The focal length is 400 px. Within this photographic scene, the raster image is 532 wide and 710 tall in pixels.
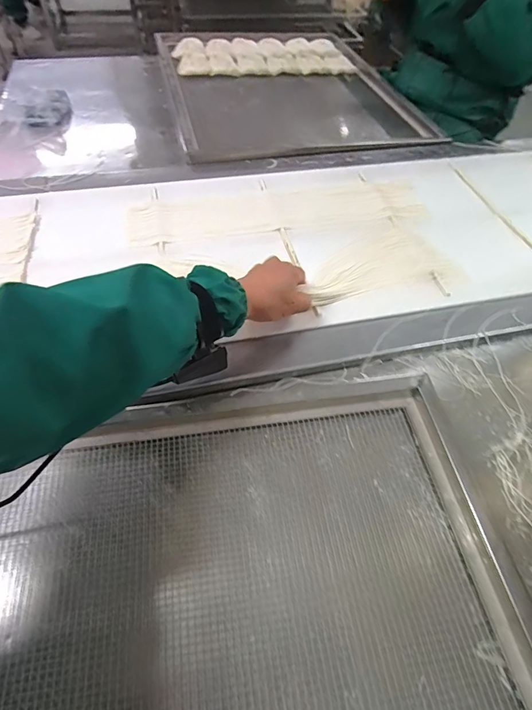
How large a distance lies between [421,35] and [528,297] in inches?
34.34

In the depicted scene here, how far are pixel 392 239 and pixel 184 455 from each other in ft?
1.58

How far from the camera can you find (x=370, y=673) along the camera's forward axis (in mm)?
344

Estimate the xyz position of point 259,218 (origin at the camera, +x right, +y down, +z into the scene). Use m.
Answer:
(-0.010, -0.236, 0.689)

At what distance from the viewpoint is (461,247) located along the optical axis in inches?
25.88

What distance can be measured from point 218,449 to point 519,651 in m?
0.34

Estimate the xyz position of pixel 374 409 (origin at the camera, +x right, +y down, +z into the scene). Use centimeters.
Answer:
(13.4, 6.8, 49.3)

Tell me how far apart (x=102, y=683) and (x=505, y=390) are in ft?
1.78

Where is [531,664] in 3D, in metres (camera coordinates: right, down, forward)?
(0.233, 0.271, 0.350)

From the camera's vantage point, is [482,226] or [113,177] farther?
[113,177]

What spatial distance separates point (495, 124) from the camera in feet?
3.43

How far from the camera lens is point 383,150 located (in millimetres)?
867

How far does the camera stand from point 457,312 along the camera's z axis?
582 millimetres

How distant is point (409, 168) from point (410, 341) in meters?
0.45

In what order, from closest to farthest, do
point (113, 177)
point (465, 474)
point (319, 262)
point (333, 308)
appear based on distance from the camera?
point (465, 474) < point (333, 308) < point (319, 262) < point (113, 177)

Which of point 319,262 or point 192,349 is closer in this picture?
point 192,349

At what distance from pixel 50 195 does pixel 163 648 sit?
72.8cm

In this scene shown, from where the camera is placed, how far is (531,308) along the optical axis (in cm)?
59.0

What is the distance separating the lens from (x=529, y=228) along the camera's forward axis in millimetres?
761

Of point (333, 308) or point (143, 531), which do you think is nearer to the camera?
point (143, 531)

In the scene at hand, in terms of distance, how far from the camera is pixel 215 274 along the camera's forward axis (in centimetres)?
43.7

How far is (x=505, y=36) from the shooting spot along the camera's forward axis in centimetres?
88.3

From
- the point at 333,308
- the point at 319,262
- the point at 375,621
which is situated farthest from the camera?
the point at 319,262
